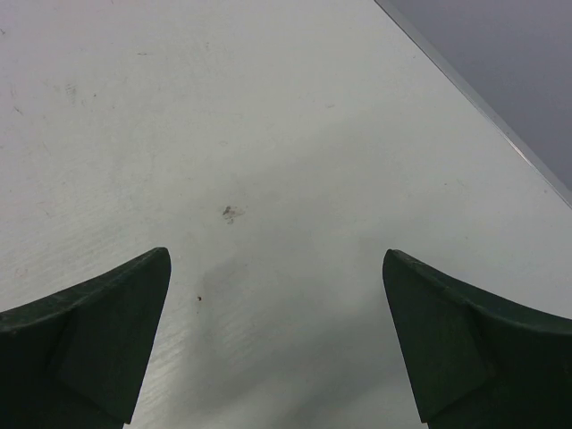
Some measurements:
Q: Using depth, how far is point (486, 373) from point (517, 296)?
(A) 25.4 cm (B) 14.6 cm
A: (B)
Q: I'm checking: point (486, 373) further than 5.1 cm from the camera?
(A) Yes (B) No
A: (A)
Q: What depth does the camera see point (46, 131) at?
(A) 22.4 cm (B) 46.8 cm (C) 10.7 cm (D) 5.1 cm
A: (A)
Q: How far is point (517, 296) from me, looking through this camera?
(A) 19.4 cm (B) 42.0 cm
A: (A)
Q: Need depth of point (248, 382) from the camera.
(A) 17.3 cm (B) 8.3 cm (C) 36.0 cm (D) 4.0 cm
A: (A)
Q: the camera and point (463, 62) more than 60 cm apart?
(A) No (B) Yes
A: (A)
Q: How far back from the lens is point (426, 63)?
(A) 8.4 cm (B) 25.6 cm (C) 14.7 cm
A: (B)
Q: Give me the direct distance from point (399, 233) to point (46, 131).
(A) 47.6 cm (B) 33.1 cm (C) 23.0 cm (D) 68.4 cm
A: (C)
